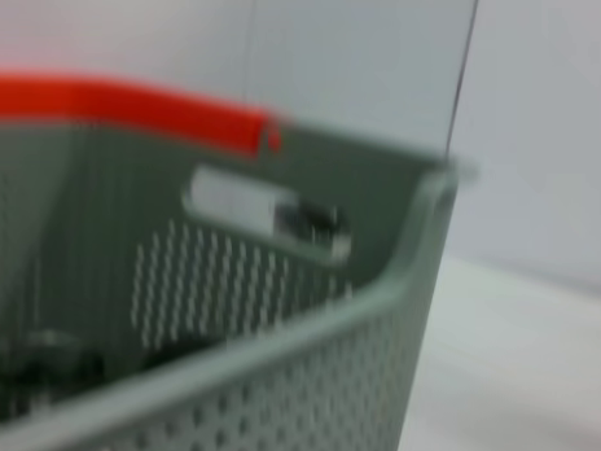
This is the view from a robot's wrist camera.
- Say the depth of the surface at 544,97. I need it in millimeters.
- 868 mm
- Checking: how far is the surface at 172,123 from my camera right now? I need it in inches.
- 17.5 in
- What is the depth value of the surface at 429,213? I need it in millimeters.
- 283 mm
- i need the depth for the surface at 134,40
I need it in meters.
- 0.499 m
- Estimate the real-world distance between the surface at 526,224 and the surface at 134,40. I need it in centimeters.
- 55.1 cm
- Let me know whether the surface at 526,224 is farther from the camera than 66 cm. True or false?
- true
